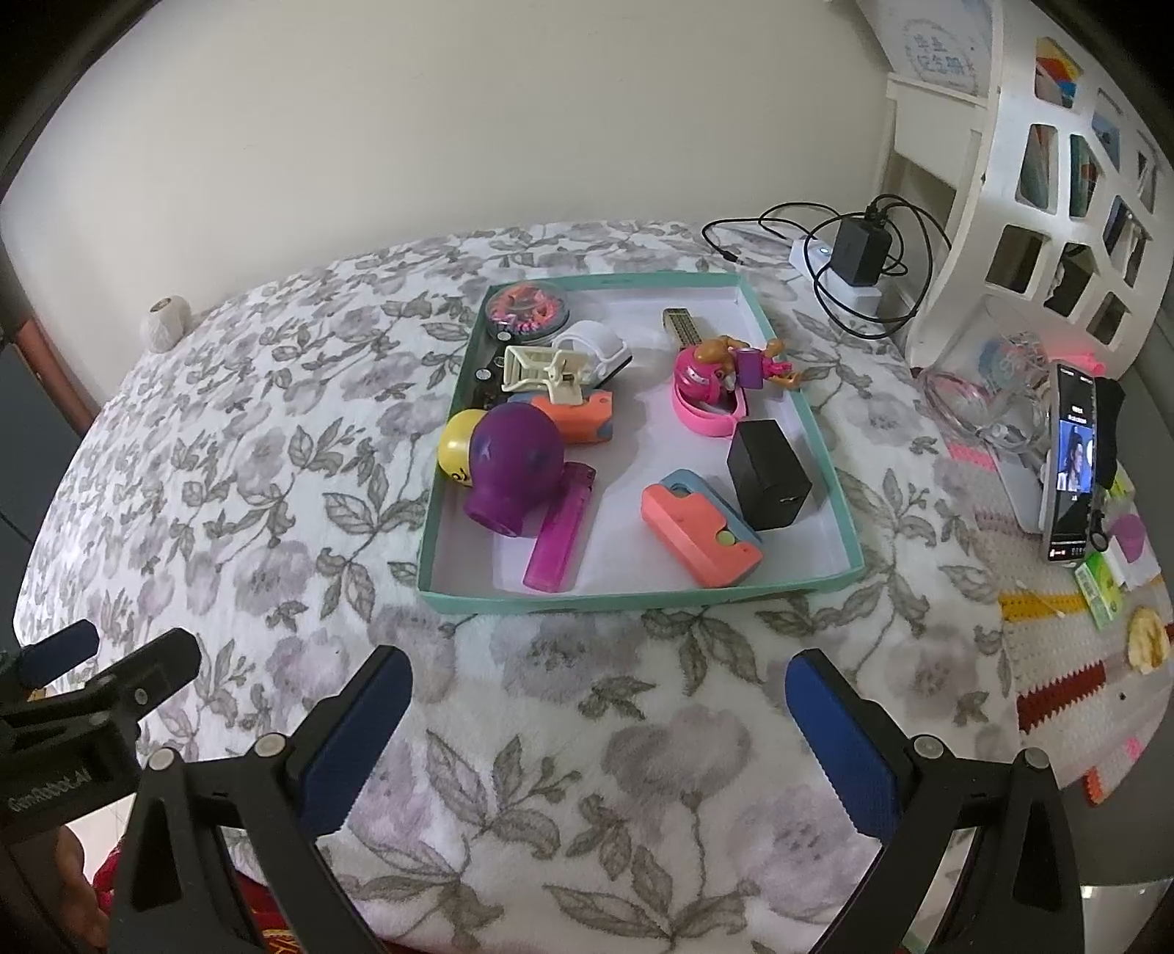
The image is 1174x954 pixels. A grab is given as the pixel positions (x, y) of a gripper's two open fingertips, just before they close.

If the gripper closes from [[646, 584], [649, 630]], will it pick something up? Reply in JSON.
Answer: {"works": true}

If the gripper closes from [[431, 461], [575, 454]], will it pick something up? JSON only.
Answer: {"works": true}

